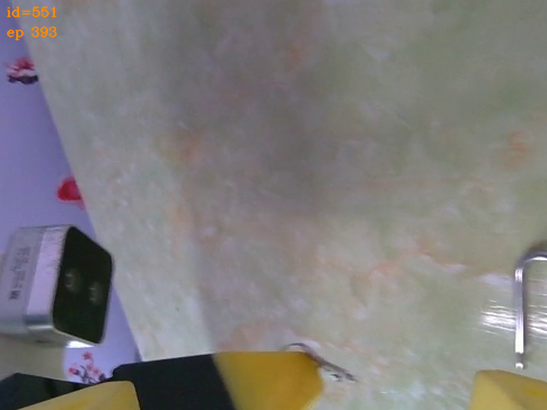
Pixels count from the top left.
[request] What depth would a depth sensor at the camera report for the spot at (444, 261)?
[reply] 7.9 inches
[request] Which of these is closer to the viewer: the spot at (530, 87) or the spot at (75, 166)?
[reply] the spot at (530, 87)
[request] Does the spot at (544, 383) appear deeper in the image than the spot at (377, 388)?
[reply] no
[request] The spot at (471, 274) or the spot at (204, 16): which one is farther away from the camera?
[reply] the spot at (204, 16)
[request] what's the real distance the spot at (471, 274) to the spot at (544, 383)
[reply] 4.7 inches
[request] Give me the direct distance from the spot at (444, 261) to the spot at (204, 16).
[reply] 8.0 inches
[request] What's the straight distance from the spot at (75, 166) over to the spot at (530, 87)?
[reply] 21.1 inches
